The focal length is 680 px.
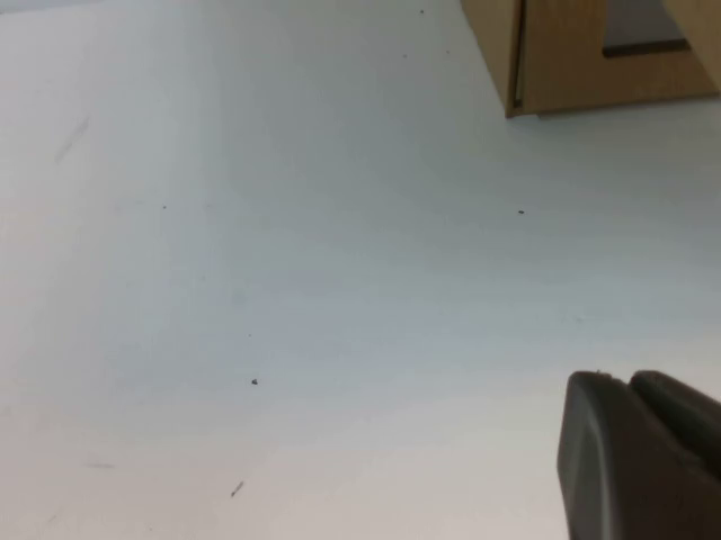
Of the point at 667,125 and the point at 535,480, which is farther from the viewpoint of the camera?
the point at 667,125

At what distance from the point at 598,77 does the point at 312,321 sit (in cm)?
24.6

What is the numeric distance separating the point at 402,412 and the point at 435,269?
90 mm

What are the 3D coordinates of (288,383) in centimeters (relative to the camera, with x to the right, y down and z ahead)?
(-3.4, 4.9, 31.7)

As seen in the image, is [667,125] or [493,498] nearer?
[493,498]

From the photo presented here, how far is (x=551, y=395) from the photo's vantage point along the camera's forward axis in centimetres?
29.9

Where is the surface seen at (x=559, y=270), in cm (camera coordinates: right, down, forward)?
(10.0, -0.3, 35.1)

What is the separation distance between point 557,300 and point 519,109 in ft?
0.550

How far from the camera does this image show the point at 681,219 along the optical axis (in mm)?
369

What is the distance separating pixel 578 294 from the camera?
1.109ft

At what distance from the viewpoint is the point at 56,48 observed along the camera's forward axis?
2.002ft

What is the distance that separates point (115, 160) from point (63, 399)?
0.201m

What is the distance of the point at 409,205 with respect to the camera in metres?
0.401

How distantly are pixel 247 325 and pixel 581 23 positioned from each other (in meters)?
0.266

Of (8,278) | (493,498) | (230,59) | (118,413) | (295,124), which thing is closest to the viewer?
(493,498)

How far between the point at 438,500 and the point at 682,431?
190mm

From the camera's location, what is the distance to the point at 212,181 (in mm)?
438

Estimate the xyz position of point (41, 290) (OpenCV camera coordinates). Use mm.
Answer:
(-177, 8, 380)

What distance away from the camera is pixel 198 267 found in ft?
1.245

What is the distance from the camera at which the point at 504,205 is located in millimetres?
393

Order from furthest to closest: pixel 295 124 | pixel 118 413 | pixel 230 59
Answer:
pixel 230 59 > pixel 295 124 > pixel 118 413

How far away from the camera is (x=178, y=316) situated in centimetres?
35.4

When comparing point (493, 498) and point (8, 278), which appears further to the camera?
point (8, 278)
